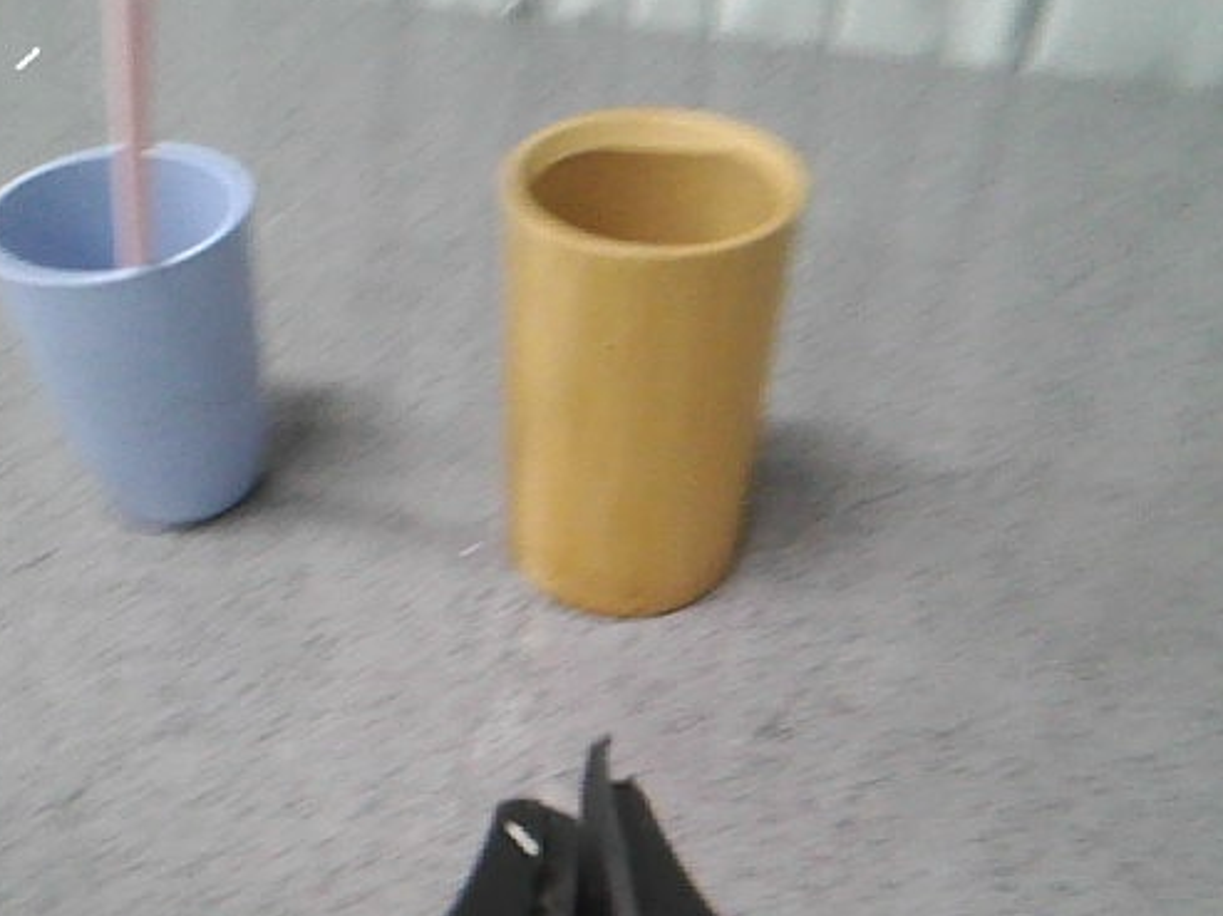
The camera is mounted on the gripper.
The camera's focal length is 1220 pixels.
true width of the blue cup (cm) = 6.7
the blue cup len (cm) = 12.0
